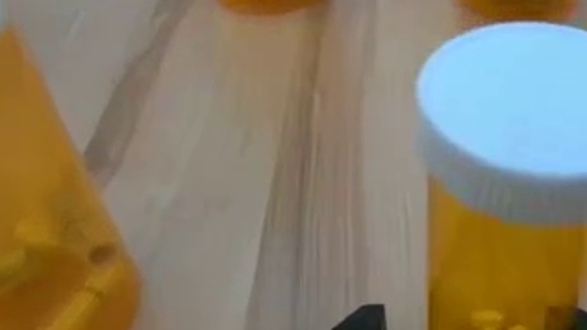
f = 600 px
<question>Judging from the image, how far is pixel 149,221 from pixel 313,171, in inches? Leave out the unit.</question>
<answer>1.5</answer>
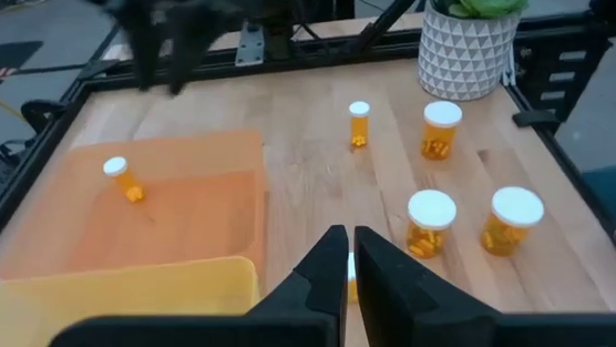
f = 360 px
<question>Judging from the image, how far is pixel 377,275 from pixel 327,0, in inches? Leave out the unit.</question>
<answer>34.6</answer>
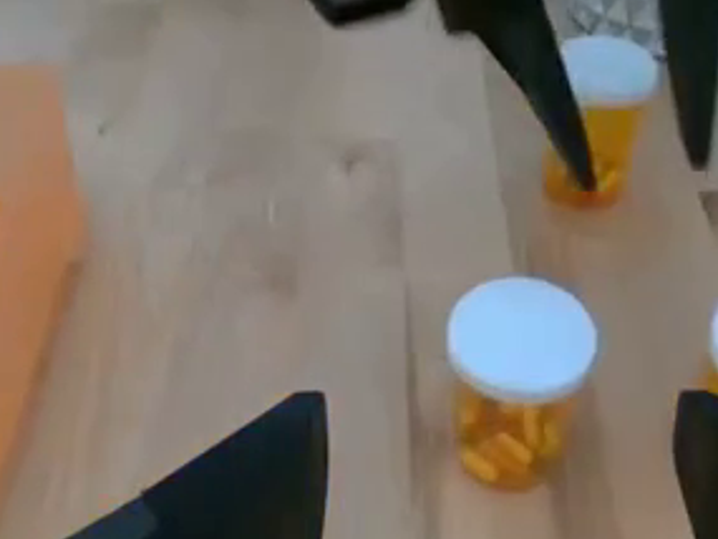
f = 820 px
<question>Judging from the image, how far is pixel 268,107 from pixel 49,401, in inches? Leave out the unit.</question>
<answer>7.6</answer>
